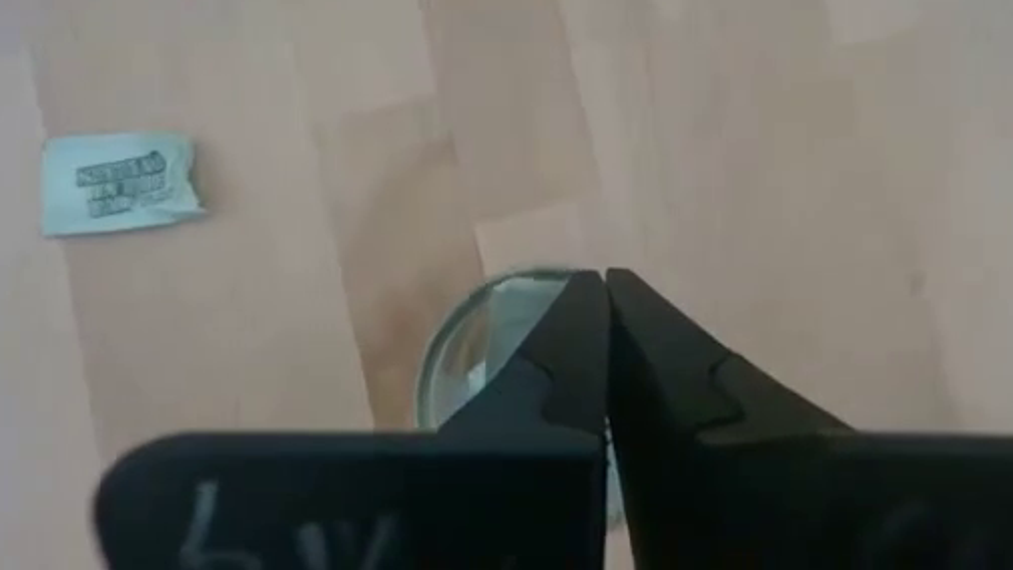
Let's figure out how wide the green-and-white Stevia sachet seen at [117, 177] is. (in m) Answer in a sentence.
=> The real width of the green-and-white Stevia sachet seen at [117, 177] is roughly 0.034 m.
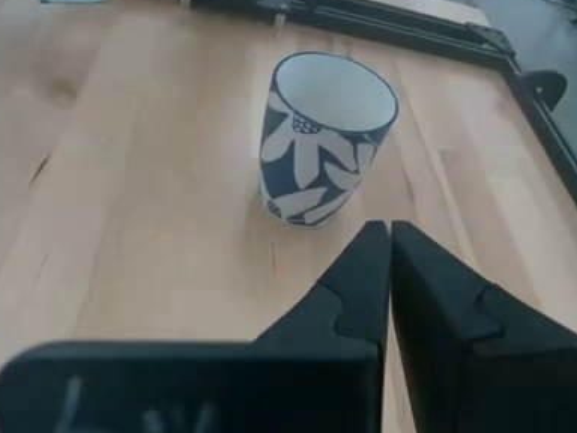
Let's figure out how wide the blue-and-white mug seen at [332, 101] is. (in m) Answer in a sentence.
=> The real width of the blue-and-white mug seen at [332, 101] is roughly 0.076 m.
